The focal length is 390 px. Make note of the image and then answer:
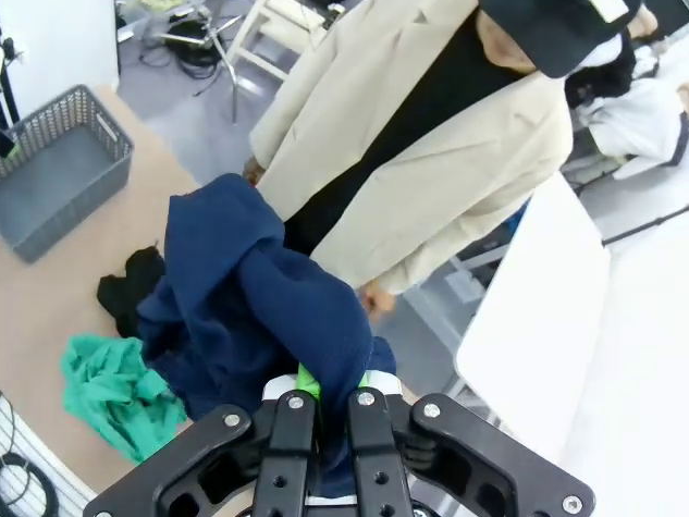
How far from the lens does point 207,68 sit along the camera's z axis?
6.432ft

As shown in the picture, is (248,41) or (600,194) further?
(600,194)

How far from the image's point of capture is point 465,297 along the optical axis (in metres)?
2.151

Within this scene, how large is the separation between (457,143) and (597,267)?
1.323 metres

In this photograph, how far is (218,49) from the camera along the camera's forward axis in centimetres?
187.4

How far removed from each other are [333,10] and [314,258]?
4.848ft

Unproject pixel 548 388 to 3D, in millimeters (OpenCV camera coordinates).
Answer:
(659, 416, 1121)

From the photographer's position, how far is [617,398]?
58.45 inches

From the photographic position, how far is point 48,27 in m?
0.915

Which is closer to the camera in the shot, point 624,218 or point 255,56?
point 255,56

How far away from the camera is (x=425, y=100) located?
0.608 m

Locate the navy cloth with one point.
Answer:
(257, 314)

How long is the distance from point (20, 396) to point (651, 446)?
2.019m

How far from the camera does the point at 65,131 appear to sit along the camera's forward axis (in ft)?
2.242

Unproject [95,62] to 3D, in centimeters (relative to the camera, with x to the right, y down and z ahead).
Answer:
(-109.9, -87.2, 135.6)

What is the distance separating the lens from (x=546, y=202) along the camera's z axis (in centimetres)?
145.8

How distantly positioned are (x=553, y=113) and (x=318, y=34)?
1654mm
